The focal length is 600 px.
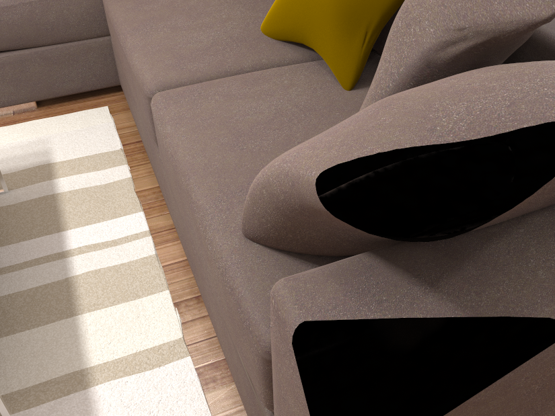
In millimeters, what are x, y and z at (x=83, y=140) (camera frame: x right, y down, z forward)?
(-836, -294, 2582)

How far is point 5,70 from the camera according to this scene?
261 centimetres

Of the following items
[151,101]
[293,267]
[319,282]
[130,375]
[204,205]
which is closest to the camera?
[319,282]

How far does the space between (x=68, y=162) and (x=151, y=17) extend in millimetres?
705

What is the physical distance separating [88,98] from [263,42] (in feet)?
3.96

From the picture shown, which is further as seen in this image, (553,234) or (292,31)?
(292,31)

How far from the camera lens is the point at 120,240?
6.90 ft

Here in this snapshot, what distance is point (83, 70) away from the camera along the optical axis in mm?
2728

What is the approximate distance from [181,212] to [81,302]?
1.64 ft

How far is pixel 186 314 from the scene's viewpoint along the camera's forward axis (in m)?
1.85

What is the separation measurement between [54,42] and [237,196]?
65.1 inches

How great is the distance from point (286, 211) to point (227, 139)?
566 mm

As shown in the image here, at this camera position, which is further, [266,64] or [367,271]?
[266,64]

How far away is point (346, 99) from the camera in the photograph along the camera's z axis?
5.57 ft

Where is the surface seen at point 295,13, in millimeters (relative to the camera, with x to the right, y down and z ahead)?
(58, -616, 1875)

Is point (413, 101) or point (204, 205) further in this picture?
point (204, 205)

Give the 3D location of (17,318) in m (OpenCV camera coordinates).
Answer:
(-0.79, 0.34, 1.84)

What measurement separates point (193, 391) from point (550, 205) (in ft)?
3.46

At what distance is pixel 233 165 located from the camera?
148 centimetres

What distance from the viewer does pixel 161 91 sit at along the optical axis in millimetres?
1801

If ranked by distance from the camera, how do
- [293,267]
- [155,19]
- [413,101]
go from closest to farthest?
[413,101] → [293,267] → [155,19]

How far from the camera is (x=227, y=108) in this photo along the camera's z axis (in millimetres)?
1692

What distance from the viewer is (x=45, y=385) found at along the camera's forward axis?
1.67 m
